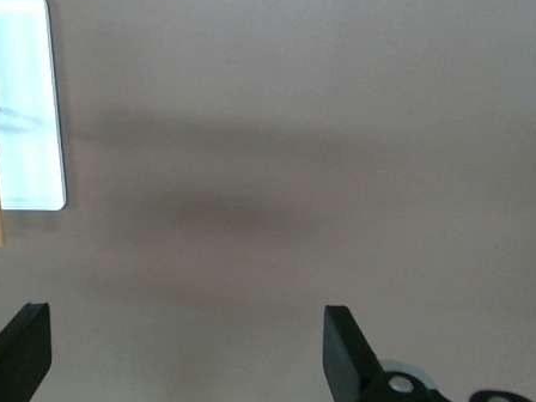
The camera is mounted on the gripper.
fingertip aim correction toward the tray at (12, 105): 22 cm to the left, 7 cm up.
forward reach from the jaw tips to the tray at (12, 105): 36 cm.
